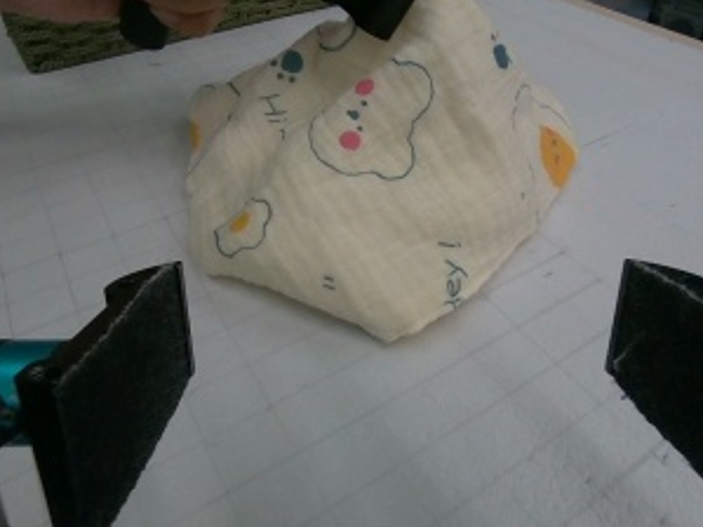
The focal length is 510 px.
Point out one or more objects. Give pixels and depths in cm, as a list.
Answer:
- cloth (377, 187): 19.7 cm

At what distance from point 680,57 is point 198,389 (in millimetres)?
407

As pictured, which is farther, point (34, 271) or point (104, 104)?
point (104, 104)

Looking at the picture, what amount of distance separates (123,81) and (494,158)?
0.270 meters

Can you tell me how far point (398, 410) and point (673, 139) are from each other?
0.240m

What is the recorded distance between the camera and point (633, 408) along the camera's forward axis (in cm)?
17.1

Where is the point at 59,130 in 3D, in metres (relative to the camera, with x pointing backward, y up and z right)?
(-0.302, 0.080, -0.174)

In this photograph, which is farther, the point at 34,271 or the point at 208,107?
the point at 208,107

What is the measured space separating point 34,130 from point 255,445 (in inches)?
9.98

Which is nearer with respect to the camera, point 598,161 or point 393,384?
point 393,384

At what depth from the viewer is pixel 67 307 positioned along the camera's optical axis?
20.3cm

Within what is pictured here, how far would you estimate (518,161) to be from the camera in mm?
215

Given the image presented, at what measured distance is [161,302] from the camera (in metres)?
0.091

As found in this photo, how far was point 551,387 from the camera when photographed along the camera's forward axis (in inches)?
6.99

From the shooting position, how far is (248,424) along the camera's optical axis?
0.548ft

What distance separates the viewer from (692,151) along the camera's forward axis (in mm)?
285

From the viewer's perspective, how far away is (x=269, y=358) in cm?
18.6

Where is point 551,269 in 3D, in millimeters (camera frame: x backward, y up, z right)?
(-218, -3, 85)
